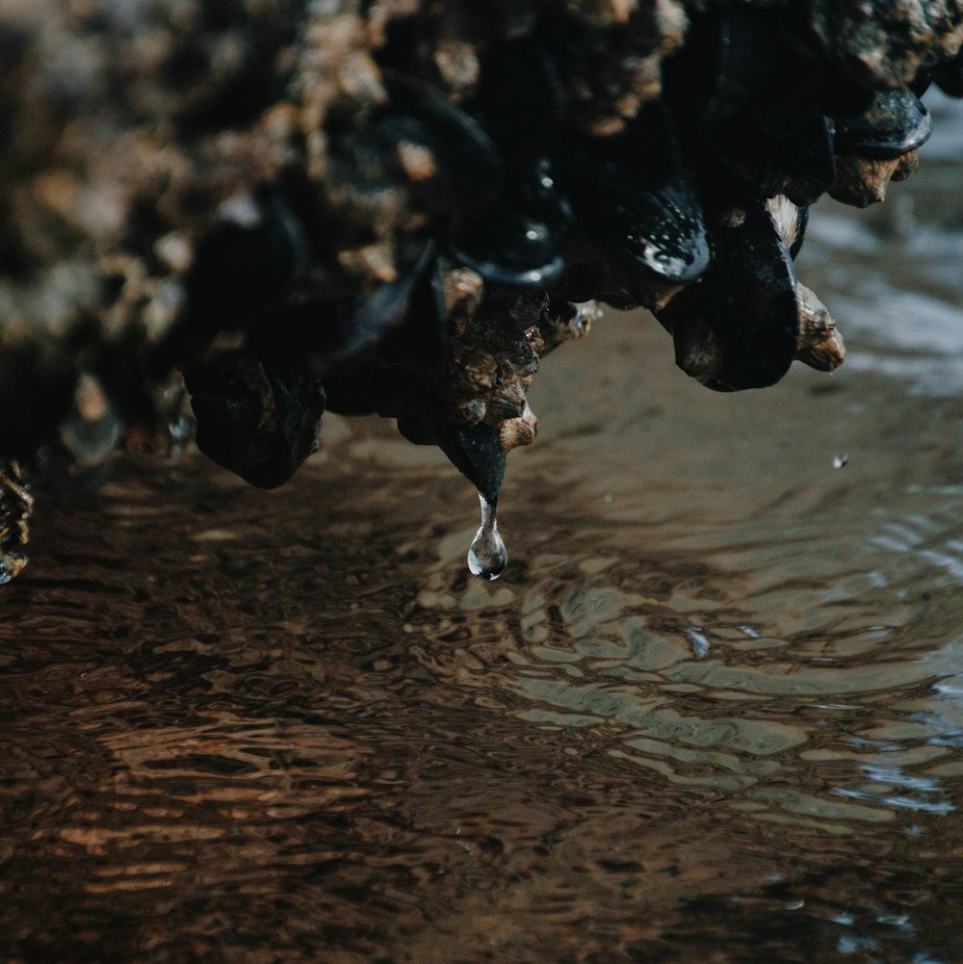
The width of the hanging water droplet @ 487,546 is 0.5 cm.
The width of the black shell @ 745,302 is 1.6 cm.
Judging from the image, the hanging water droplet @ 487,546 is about 1.3 cm long.
